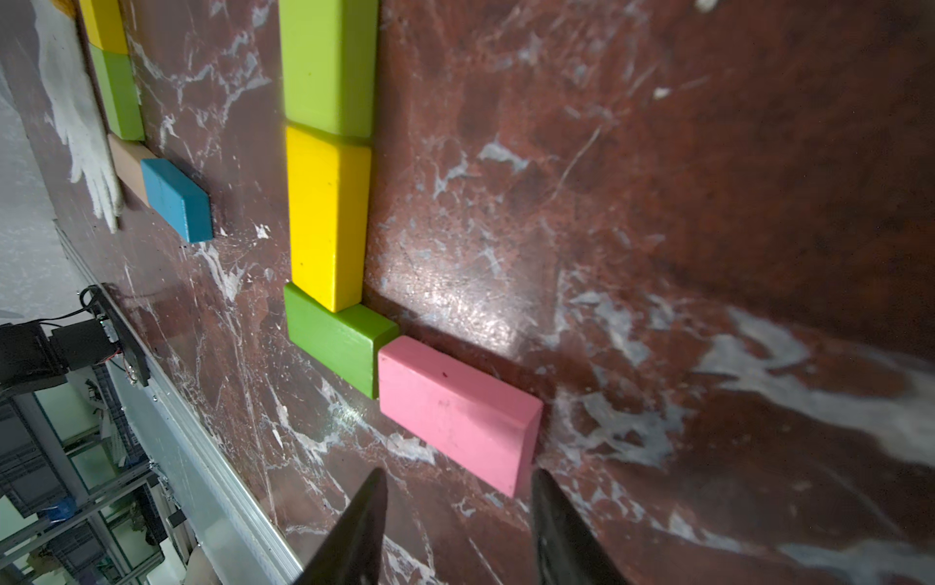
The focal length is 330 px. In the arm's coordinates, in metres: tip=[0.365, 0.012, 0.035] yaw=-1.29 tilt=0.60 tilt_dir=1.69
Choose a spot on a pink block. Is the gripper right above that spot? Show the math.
Pink block: pixel (458, 420)
Going straight down, the gripper lands at: (484, 448)
Error right in the picture ≈ -0.010 m
Error up in the picture ≈ 0.006 m
Picture right, in the arm's axes = (cos(yaw), sin(yaw)) = (cos(-1.29), sin(-1.29)) = (0.277, -0.961)
Picture up, in the arm's axes = (-sin(yaw), cos(yaw)) = (0.961, 0.277)
Move = error right · picture right + error up · picture up = -0.010 · (0.277, -0.961) + 0.006 · (0.961, 0.277) = (0.003, 0.011) m
Target = tip + move = (0.365, 0.012) + (0.003, 0.011) = (0.368, 0.023) m
Length of the move = √(0.003² + 0.011²) = 0.011 m
Lined up (within 0.02 m)? 0.011 < 0.02, so yes
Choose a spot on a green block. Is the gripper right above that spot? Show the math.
Green block: pixel (339, 340)
Going straight down, the gripper lands at: (484, 448)
Error right in the picture ≈ -0.071 m
Error up in the picture ≈ 0.015 m
Picture right, in the arm's axes = (cos(yaw), sin(yaw)) = (cos(-1.29), sin(-1.29)) = (0.277, -0.961)
Picture up, in the arm's axes = (-sin(yaw), cos(yaw)) = (0.961, 0.277)
Move = error right · picture right + error up · picture up = -0.071 · (0.277, -0.961) + 0.015 · (0.961, 0.277) = (-0.005, 0.072) m
Target = tip + move = (0.365, 0.012) + (-0.005, 0.072) = (0.360, 0.084) m
Length of the move = √((-0.005)² + 0.072²) = 0.072 m
Lined up (within 0.02 m)? 0.072 ≥ 0.02, so no
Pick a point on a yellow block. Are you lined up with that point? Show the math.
Yellow block: pixel (327, 218)
Going straight down, the gripper lands at: (484, 448)
Error right in the picture ≈ -0.068 m
Error up in the picture ≈ 0.062 m
Picture right, in the arm's axes = (cos(yaw), sin(yaw)) = (cos(-1.29), sin(-1.29)) = (0.277, -0.961)
Picture up, in the arm's axes = (-sin(yaw), cos(yaw)) = (0.961, 0.277)
Move = error right · picture right + error up · picture up = -0.068 · (0.277, -0.961) + 0.062 · (0.961, 0.277) = (0.041, 0.083) m
Target = tip + move = (0.365, 0.012) + (0.041, 0.083) = (0.406, 0.095) m
Length of the move = √(0.041² + 0.083²) = 0.093 m
Lined up (within 0.02 m)? 0.093 ≥ 0.02, so no
